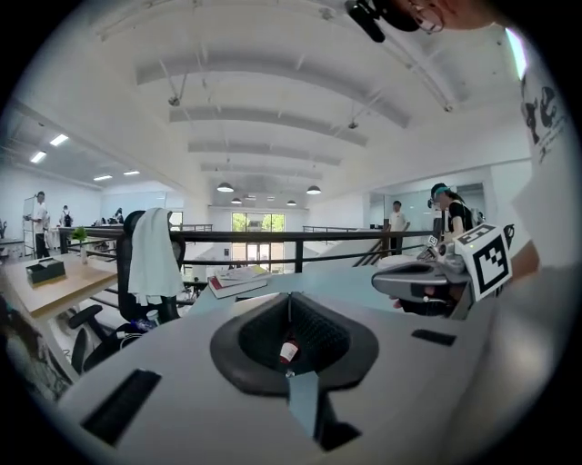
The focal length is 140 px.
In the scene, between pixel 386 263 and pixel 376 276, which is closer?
pixel 376 276

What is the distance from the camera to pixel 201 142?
3.479 m

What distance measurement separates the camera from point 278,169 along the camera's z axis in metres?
5.527

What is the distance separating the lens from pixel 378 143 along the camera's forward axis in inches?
138.79

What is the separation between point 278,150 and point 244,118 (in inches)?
73.40

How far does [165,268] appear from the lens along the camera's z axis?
23.23 inches

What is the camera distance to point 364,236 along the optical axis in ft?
4.194

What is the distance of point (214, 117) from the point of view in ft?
8.335

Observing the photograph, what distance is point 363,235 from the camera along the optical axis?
50.18 inches

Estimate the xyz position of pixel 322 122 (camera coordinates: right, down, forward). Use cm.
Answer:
(88.1, -290.9, 309.9)

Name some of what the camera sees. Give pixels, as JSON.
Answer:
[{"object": "bottle", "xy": [287, 351]}]

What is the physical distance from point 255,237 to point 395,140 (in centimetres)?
471.8

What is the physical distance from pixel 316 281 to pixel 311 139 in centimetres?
442.6

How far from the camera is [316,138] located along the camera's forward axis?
3.786m

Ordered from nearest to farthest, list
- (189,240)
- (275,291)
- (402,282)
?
(402,282), (275,291), (189,240)

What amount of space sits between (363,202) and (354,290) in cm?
468.9

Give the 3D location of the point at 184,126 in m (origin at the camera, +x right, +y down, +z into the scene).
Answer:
(-2.870, -2.806, 2.641)

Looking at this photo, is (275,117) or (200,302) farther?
(275,117)
